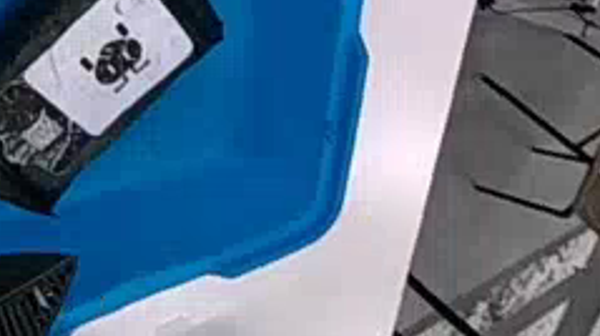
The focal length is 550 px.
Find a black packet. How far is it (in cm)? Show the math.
Location: (13, 121)
Endpoints: (13, 19), (119, 135)
Size in the image = sqrt((119 - 13)^2 + (135 - 19)^2) = 157 px
Actual size: about 6.9 cm
Depth = focal length * actual size / size in the image = 550 * 6.9 / 157 = 24.2 cm
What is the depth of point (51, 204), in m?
0.25
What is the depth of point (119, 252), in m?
0.28
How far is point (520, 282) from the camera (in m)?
3.10
